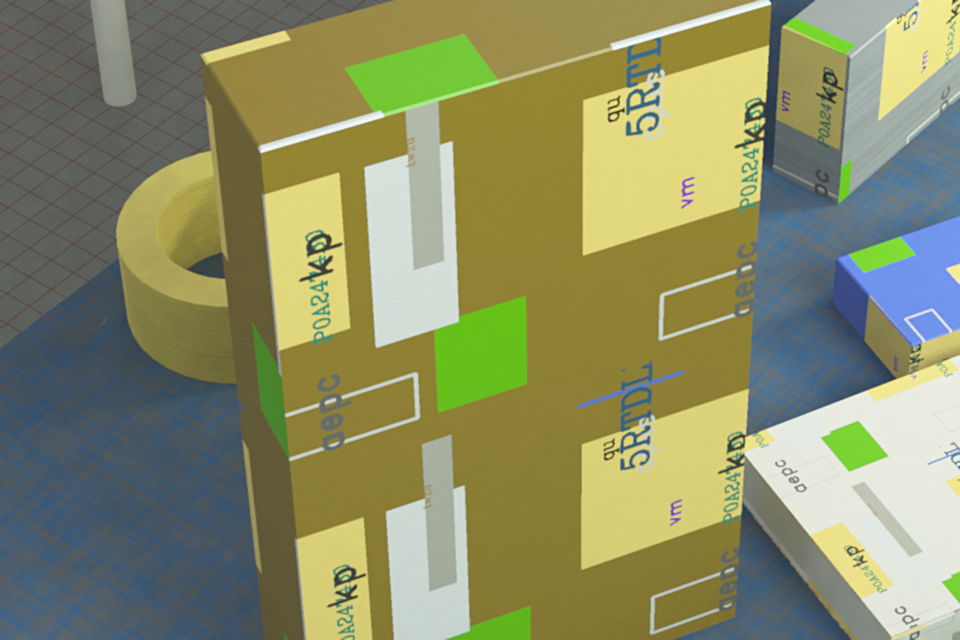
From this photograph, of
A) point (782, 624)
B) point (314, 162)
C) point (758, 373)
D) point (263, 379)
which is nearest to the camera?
point (314, 162)

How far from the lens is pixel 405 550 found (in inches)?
42.97

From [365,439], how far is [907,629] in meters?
0.258

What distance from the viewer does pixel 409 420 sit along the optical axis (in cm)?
104.7

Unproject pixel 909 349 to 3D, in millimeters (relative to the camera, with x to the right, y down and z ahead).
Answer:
(193, 13, 1288)

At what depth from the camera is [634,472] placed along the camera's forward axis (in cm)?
111.9

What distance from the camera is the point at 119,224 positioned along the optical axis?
4.357 feet

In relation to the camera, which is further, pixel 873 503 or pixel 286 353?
pixel 873 503

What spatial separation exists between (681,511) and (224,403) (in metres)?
0.258

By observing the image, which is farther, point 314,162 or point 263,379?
point 263,379

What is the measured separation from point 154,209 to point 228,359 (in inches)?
3.28

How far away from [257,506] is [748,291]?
0.207 m

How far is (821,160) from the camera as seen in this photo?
4.565ft

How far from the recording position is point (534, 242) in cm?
101.6

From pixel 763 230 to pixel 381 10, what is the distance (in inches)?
17.22

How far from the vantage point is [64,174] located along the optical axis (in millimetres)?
2374

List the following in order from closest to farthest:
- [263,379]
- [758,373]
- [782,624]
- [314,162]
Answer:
[314,162]
[263,379]
[782,624]
[758,373]

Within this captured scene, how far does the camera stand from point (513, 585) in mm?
1132

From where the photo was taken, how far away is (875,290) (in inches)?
51.66

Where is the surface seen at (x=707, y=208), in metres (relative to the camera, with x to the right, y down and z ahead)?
(0.082, -0.040, 1.042)

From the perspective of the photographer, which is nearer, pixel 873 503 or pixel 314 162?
pixel 314 162

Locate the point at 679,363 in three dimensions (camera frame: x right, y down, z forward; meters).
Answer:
(0.076, 0.016, 1.089)

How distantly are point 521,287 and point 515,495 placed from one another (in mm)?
106
